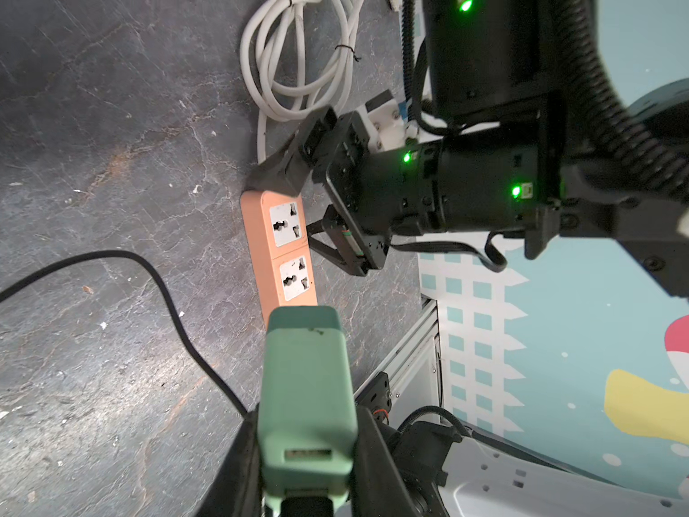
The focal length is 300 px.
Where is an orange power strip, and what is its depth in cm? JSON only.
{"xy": [273, 215], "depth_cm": 26.1}
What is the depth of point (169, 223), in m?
0.231
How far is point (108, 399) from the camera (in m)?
0.210
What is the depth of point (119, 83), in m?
0.201
